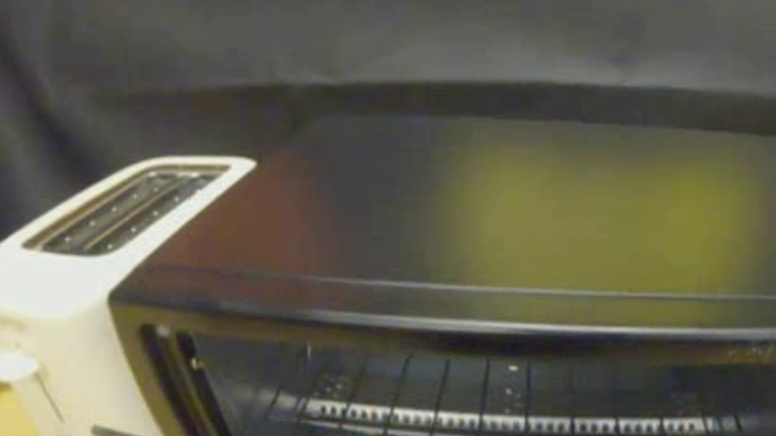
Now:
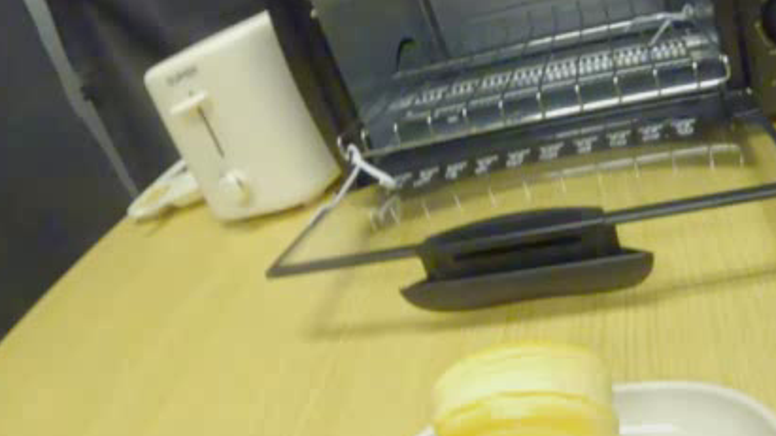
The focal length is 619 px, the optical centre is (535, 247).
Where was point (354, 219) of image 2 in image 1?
out of view
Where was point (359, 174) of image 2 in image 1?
out of view
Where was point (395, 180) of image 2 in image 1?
out of view
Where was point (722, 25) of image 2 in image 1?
out of view
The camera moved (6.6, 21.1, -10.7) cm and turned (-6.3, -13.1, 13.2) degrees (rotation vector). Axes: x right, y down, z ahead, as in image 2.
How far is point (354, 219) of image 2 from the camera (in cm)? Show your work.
Same point in image 1: out of view, so can't triangulate
Depth ≈ 38.4 cm
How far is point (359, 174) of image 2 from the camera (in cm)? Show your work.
Same point in image 1: out of view, so can't triangulate
Depth ≈ 35.9 cm
